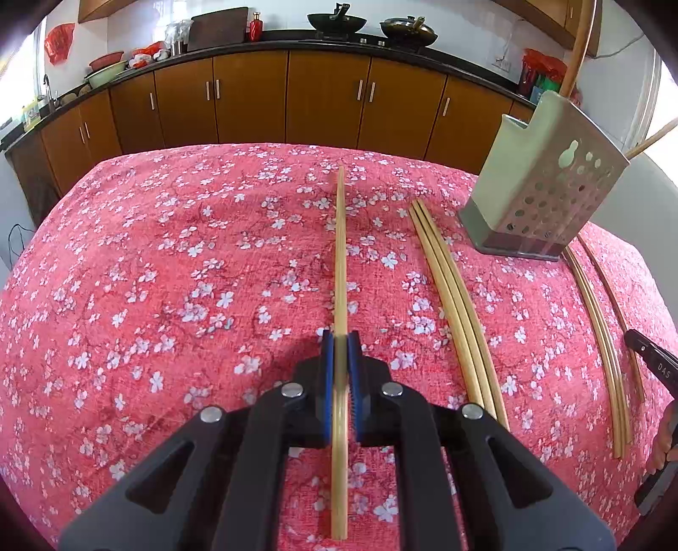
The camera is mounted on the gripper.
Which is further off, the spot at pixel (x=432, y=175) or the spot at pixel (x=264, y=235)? the spot at pixel (x=432, y=175)
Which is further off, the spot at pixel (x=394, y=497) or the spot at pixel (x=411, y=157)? the spot at pixel (x=411, y=157)
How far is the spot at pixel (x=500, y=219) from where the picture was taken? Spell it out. seventeen centimetres
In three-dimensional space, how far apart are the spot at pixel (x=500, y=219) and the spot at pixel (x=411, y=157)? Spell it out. one hundred thirty-one centimetres
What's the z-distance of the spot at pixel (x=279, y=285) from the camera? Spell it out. fifteen centimetres
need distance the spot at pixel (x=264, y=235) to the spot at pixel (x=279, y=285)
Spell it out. four centimetres
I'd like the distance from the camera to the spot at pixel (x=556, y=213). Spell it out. sixteen centimetres
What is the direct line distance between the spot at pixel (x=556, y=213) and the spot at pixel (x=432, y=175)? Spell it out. fourteen centimetres
